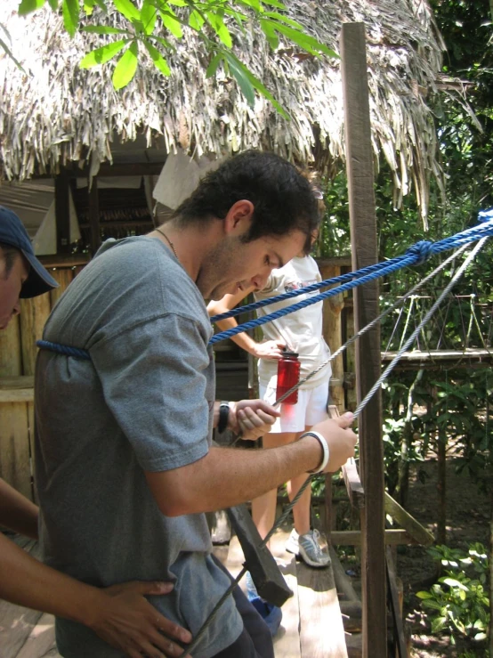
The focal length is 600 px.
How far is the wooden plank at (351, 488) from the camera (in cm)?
203.7
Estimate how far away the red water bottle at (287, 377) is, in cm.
251.6
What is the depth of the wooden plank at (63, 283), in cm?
414.8
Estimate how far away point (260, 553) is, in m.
1.374
